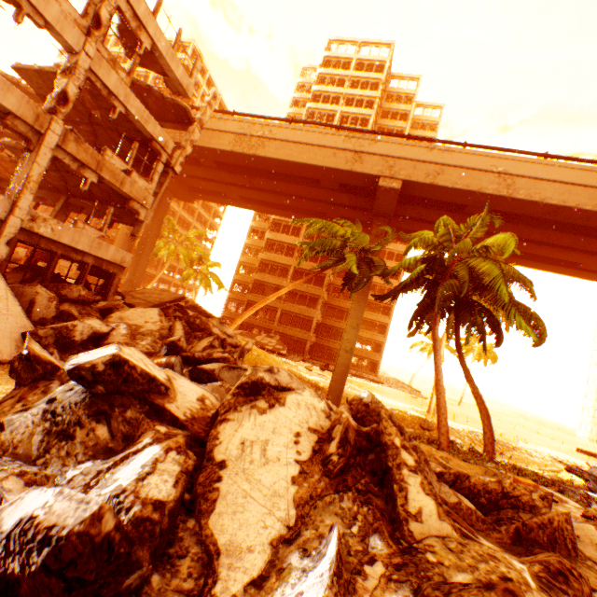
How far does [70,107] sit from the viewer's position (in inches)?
393

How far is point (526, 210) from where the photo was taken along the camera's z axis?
70.2ft

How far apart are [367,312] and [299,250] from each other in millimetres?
15553

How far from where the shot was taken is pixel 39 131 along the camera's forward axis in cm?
941

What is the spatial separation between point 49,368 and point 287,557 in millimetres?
4799

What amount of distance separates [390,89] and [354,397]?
188 ft

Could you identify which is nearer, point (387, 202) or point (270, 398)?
point (270, 398)

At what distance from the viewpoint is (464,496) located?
13.4ft

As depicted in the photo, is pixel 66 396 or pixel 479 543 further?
pixel 66 396

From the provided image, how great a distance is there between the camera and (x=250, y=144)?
80.6 ft

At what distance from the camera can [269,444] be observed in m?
3.88

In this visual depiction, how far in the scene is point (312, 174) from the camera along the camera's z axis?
81.7 ft

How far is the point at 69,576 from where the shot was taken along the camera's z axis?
6.95 feet

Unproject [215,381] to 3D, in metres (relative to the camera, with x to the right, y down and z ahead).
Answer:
(-2.19, 2.17, 7.84)

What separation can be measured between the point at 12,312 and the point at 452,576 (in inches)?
409

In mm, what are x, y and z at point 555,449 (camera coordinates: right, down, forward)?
(23380, 13705, 27156)

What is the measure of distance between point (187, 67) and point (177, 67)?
45.2 m

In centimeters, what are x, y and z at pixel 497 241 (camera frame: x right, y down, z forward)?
(919, -265, 1377)

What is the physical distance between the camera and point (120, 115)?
42.7 ft

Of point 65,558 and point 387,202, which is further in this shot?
point 387,202

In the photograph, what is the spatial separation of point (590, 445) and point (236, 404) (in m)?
65.2

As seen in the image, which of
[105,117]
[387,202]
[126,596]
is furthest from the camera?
[387,202]

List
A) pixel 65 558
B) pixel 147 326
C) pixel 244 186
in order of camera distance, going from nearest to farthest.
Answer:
1. pixel 65 558
2. pixel 147 326
3. pixel 244 186
